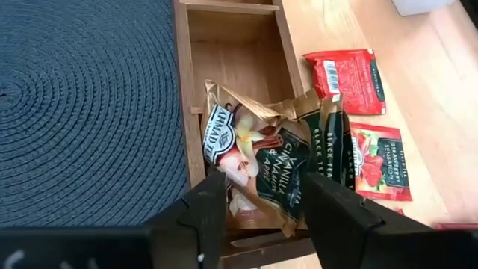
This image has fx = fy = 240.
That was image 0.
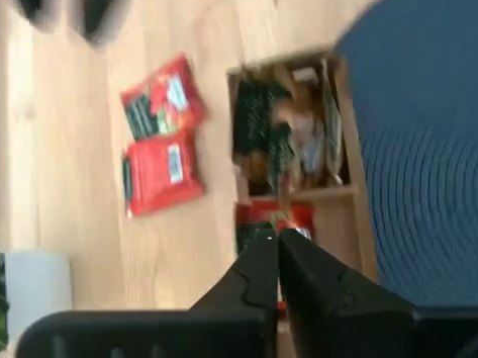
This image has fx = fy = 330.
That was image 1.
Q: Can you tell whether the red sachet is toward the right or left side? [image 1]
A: Left.
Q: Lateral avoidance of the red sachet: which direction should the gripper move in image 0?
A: Left.
